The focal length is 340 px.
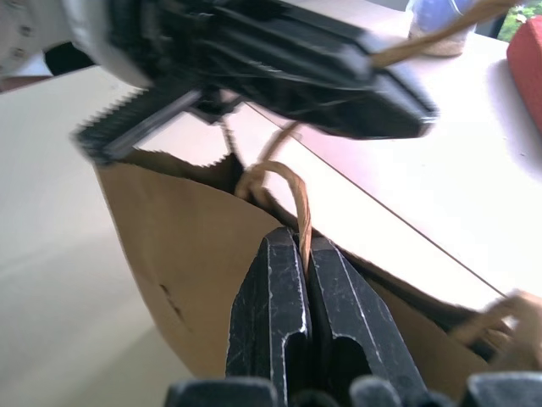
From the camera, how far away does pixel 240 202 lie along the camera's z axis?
0.10 metres

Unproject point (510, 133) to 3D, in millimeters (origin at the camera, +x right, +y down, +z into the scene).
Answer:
(253, -74, 341)

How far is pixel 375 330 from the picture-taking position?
0.06 m

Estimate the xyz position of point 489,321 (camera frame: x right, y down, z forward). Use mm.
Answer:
(52, 27, 77)

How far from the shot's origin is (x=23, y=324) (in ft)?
0.73

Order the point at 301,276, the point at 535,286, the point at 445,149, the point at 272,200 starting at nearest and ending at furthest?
the point at 301,276 → the point at 272,200 → the point at 535,286 → the point at 445,149

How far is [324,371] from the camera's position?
63mm

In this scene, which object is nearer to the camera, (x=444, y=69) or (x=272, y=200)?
(x=272, y=200)

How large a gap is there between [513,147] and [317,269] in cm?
35.0

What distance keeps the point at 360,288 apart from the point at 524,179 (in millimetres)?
308

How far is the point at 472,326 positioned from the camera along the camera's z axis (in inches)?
3.02

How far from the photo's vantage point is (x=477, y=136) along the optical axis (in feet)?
1.12

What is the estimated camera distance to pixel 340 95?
0.287ft

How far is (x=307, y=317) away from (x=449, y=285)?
209mm

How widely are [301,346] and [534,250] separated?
262 millimetres

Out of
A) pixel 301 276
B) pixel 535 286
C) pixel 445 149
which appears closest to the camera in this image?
pixel 301 276

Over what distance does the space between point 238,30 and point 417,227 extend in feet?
0.73

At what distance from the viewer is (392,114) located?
86 millimetres

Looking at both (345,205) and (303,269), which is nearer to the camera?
(303,269)

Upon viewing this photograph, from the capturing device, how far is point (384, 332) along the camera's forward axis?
6.1 centimetres

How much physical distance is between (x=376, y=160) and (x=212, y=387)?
1.009ft

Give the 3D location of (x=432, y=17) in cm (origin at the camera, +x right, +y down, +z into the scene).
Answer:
(22.7, -25.6, 45.0)

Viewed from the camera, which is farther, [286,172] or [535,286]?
[535,286]
